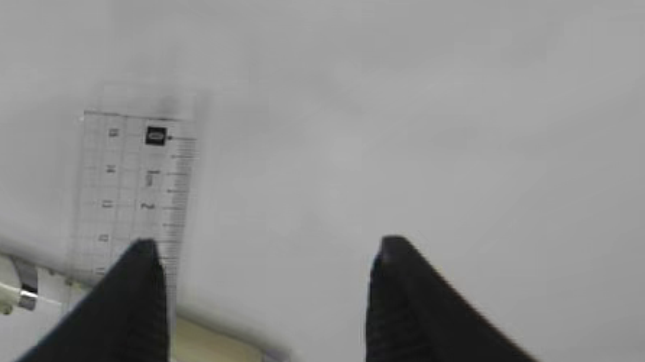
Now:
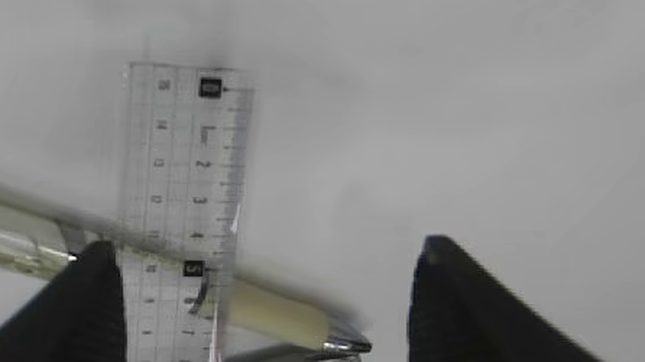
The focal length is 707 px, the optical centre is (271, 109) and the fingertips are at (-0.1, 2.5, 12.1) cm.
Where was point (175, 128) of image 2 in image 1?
[122, 172]
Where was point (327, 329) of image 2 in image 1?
out of view
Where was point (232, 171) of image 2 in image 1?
[174, 213]
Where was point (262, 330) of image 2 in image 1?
out of view
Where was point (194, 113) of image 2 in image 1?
[140, 159]
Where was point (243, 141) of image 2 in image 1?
[185, 185]
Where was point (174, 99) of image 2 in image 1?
[122, 145]
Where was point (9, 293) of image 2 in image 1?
out of view
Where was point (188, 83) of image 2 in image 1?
[136, 131]
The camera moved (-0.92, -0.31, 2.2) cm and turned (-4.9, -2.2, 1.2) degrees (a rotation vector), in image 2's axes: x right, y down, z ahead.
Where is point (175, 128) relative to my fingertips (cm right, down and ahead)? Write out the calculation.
In image 1: (122, 172)
Lens distortion: small
With the camera's turn undone = (122, 172) rotated by (4.9, 2.2, -1.2) degrees = (151, 114)
Shift in x = 151 − 175 = -24 px
Pixels from centre = 151 − 271 = -120 px
Depth = (focal length × move right − pixels from centre × move ahead) / shift = (707 × (-0.92) − (-120) × 2.2) / (-24) = (-650.44 − (-264)) / (-24) = -386.44 / (-24) = 16.1 cm
Right of the camera = (x − centre x) × depth / focal length = (175 − 271) × 16.1 / 707 = -2.2 cm
Down from the camera = (y − centre y) × depth / focal length = (128 − 109) × 16.1 / 707 = 0.4 cm
From the fingertips = (right, down, depth) − fingertips = (-2.2, 0.4, 16.1) − (-0.1, 2.5, 12.1) = (-2.1, -2.1, 4.0) cm
Between the fingers? no
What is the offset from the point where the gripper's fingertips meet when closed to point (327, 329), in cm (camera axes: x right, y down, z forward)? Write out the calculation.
In image 1: out of view, so can't triangulate
Depth ≈ 19.9 cm
Right of the camera = (x − centre x) × depth / focal length = (327 − 271) × 19.9 / 707 = 1.6 cm
Down from the camera = (y − centre y) × depth / focal length = (329 − 109) × 19.9 / 707 = 6.2 cm
From the fingertips = (right, down, depth) − fingertips = (1.6, 6.2, 19.9) − (-0.1, 2.5, 12.1) = (1.7, 3.7, 7.8) cm
Between the fingers? no
